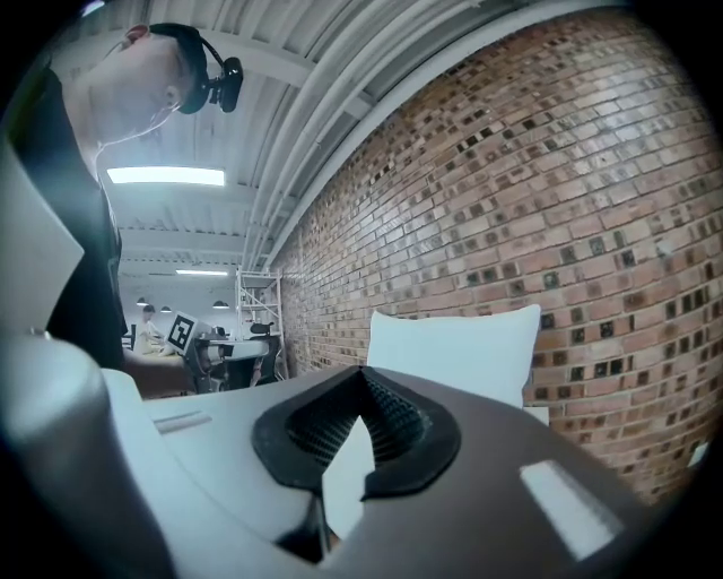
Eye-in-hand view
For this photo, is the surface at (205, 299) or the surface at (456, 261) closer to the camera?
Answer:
surface at (456, 261)
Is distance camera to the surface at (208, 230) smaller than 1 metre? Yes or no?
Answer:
No.
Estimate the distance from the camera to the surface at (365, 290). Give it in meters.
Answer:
1.00
